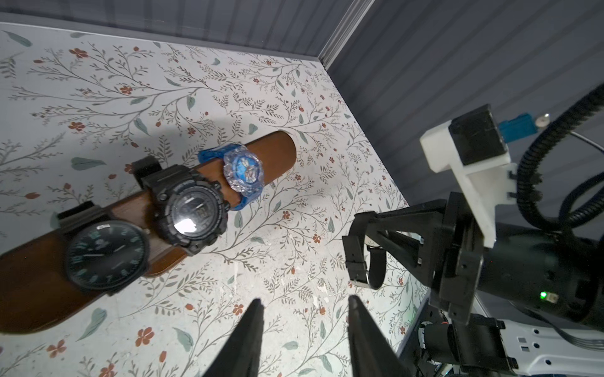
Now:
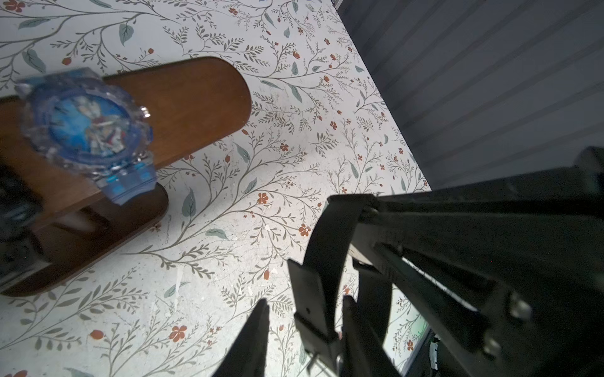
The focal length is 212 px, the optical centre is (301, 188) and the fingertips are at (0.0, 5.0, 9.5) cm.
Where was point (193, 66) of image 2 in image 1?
[272, 137]
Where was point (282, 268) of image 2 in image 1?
[303, 266]
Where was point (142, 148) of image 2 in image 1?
[262, 179]
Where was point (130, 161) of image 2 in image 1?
[259, 186]
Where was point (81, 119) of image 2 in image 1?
[243, 168]
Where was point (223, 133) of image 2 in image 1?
[282, 171]
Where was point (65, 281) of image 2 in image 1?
[168, 270]
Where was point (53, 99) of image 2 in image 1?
[235, 160]
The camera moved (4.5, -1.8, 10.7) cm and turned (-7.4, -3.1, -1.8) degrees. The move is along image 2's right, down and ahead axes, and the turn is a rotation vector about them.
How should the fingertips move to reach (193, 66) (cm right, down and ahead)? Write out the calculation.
Match in image 1: (272, 137)
Lens distortion: small
With the camera's turn undone = (272, 137) rotated by (7.4, 3.1, 1.8) degrees = (285, 107)
Disparity in x = 285 - 193 = 92 px
Pixels from centre = 285 - 301 = -16 px
Depth = (focal length * move right - pixels from centre * move ahead) / disparity = (212 * 4.5 - (-16) * 10.7) / 92 = (954 - (-171.2)) / 92 = 1125.2 / 92 = 12.2 cm
Right of the camera: about -6.2 cm
Down from the camera: about -6.6 cm
Offset = (right, down, depth) - fingertips = (-6.2, -6.6, 12.2) - (0.0, 5.0, 9.5) = (-6.2, -11.6, 2.7) cm
Between the fingers? no
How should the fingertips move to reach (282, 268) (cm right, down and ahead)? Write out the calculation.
Match in image 1: (303, 266)
Lens distortion: small
With the camera's turn undone = (303, 266) rotated by (7.4, 3.1, 1.8) degrees = (312, 236)
Disparity in y = 236 - 268 = -32 px
Pixels from centre = 236 - 188 = 48 px
Depth = (focal length * move down - pixels from centre * move ahead) / disparity = (212 * (-1.8) - 48 * 10.7) / (-32) = (-381.6 - 513.6) / (-32) = -895.2 / (-32) = 28.0 cm
Right of the camera: about -2.5 cm
Down from the camera: about 10.0 cm
Offset = (right, down, depth) - fingertips = (-2.5, 10.0, 28.0) - (0.0, 5.0, 9.5) = (-2.5, 5.0, 18.5) cm
Between the fingers? no
